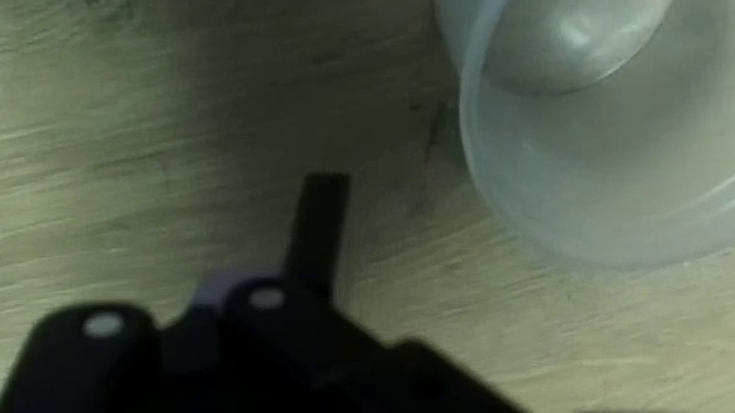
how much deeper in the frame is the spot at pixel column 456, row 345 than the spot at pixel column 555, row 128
6.8 cm.
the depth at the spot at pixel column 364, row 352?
10.1 cm.
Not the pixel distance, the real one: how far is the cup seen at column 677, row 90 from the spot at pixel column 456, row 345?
13.0 cm.
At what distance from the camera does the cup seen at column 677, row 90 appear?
29.4 cm.
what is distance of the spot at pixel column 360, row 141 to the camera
30.3 cm.
